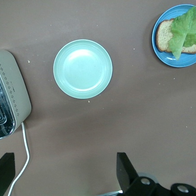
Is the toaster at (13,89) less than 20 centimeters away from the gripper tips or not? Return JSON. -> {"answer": false}
